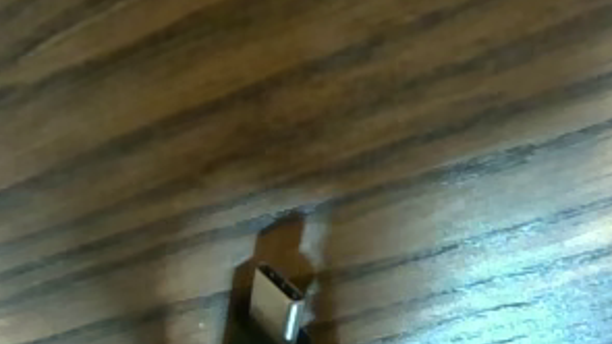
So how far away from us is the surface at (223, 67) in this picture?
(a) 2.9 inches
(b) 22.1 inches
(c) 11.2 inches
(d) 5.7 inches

(a) 2.9 inches

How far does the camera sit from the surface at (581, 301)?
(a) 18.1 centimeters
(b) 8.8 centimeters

(b) 8.8 centimeters

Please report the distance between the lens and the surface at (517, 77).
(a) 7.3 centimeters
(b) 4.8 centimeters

(a) 7.3 centimeters

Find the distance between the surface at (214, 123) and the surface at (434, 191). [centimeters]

2.7 centimeters

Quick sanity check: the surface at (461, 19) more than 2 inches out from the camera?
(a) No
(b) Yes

(b) Yes

